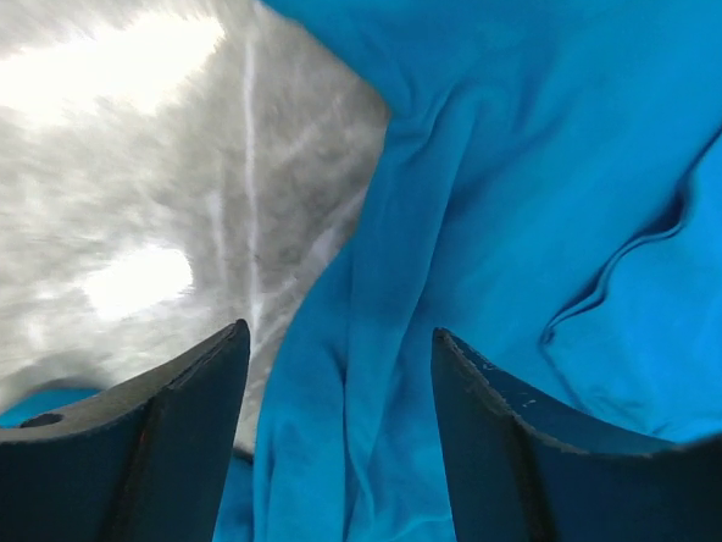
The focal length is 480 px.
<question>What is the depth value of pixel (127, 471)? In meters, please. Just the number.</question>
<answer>0.072</answer>
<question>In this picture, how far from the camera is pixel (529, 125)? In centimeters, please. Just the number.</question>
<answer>17.8</answer>
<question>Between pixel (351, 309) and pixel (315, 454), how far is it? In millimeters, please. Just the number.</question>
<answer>63</answer>
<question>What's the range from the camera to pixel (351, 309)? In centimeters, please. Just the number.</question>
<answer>18.4</answer>
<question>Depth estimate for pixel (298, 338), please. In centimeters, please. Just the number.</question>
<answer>18.9</answer>
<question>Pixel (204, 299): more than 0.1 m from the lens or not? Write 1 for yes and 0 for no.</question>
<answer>1</answer>
